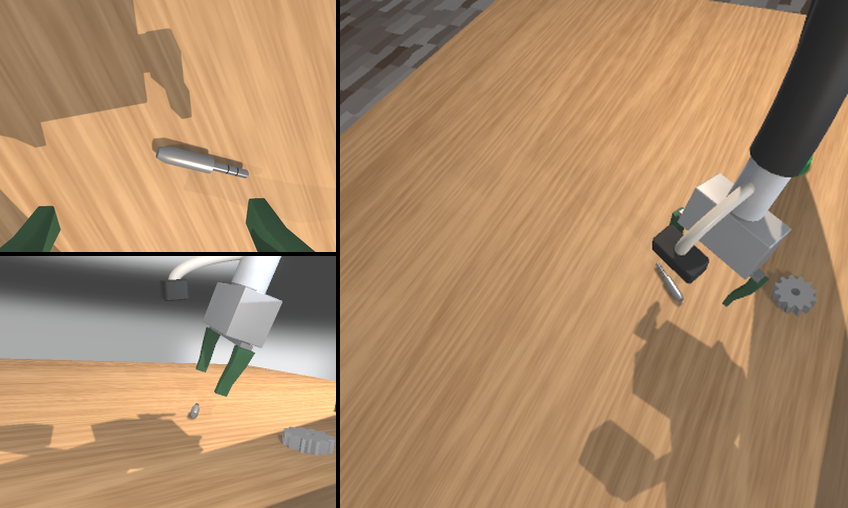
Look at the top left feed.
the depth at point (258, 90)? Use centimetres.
17.1 centimetres.
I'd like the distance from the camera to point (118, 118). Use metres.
0.156 metres.
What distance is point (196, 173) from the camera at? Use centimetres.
17.3 centimetres.
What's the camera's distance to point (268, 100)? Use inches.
6.9 inches.
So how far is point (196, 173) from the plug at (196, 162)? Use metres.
0.018 metres.
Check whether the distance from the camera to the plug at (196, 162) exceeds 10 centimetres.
Yes.
